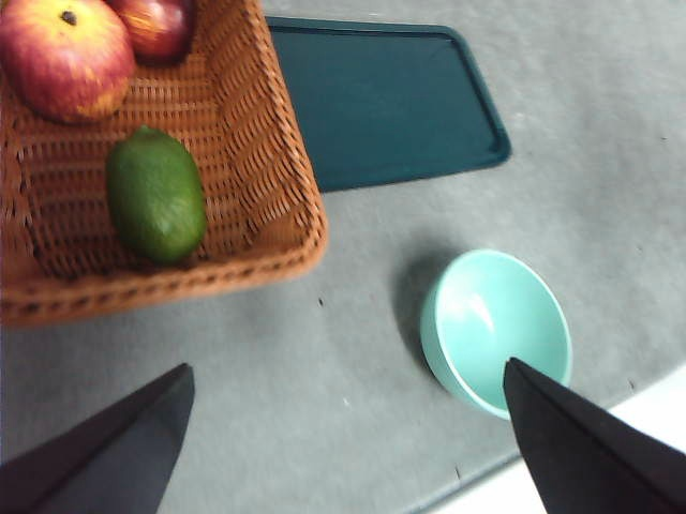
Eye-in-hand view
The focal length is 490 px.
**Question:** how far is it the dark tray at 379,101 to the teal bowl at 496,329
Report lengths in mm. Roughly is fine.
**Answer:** 229 mm or so.

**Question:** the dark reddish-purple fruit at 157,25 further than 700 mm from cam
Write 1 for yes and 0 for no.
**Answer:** 0

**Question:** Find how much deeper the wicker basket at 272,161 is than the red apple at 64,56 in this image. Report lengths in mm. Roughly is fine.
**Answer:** The wicker basket at 272,161 is farther by 66 mm.

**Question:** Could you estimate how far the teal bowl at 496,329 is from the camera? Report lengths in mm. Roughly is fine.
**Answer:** The teal bowl at 496,329 sits about 415 mm away.

